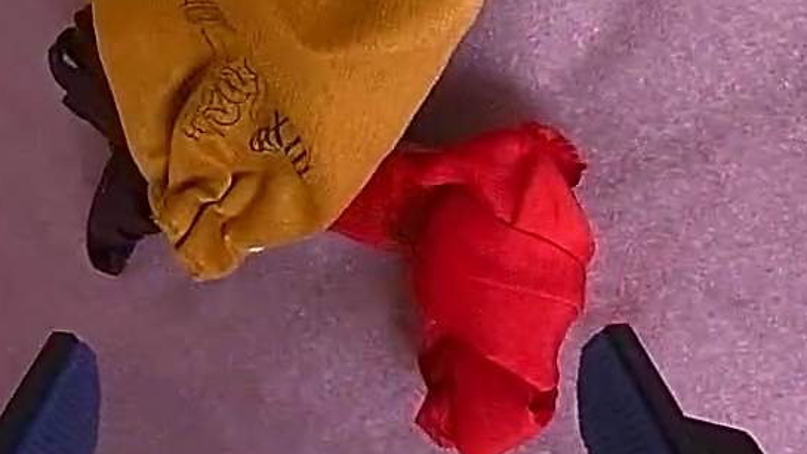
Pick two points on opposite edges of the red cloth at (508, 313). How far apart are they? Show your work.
Actual size ≈ 8.1 cm
Endpoints: (440, 150), (552, 418)
Size in pixels = √((552 − 440)² + (418 − 150)²) = 290 px
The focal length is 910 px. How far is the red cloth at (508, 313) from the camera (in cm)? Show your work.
Distance from the camera = focal length × actual size / size in pixels = 910 × 8.1 / 290 = 25.4 cm
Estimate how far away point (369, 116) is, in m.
0.229
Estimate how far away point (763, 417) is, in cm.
22.5
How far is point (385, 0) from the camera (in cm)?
22.0
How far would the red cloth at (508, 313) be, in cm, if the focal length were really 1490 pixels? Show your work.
Distance from the camera = focal length × actual size / size in pixels = 1490 × 8.1 / 290 = 41.6 cm
